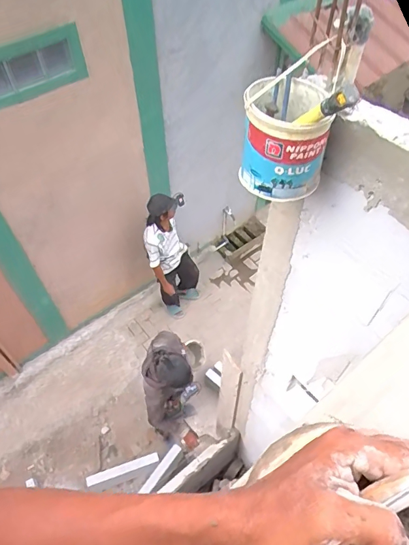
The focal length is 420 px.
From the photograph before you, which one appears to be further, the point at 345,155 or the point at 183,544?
the point at 345,155

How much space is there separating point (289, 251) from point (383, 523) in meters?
1.113

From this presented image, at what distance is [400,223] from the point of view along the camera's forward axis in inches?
35.04

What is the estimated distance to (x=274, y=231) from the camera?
1.299 metres

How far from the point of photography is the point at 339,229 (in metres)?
1.080

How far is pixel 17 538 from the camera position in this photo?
10.60 inches

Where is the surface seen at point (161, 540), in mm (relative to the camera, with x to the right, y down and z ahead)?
(-26, 163, 255)

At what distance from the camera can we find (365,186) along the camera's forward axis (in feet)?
2.966

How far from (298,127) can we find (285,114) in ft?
0.468

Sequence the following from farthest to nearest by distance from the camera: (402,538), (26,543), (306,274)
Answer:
(306,274) > (26,543) > (402,538)

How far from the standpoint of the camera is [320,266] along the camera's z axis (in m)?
1.240

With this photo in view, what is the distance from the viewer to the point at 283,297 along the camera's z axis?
57.33 inches

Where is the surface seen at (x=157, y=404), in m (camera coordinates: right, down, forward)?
(-0.309, 0.874, 2.773)

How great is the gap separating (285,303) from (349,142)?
70.9 centimetres

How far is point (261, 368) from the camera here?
6.433 feet

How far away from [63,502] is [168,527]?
8.0 cm

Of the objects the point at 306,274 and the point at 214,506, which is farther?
the point at 306,274

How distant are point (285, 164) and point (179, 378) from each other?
1969 mm

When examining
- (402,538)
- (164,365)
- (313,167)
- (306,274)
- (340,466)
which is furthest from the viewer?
(164,365)

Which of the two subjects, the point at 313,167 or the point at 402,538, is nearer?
the point at 402,538

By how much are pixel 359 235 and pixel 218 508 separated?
905 mm

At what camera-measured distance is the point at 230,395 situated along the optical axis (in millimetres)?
2438

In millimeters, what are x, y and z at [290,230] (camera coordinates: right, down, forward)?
(253, -124, 1238)
